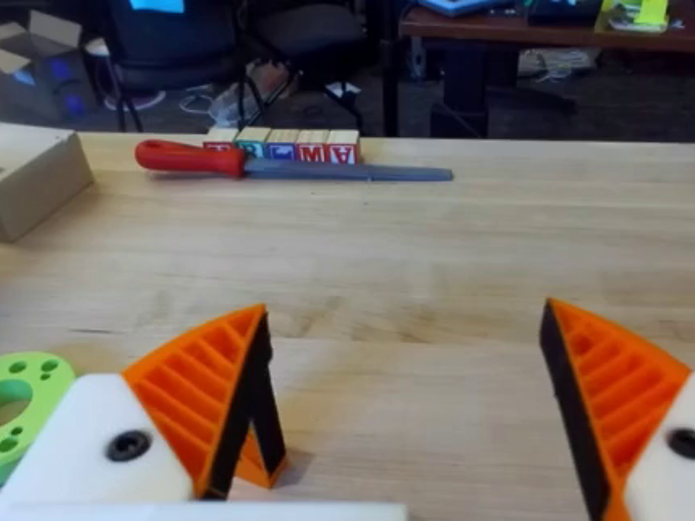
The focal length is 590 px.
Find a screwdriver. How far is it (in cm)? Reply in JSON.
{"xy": [169, 156], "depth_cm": 56.6}
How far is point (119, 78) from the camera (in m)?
2.054
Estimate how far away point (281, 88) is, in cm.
260.4
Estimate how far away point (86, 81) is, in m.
2.881
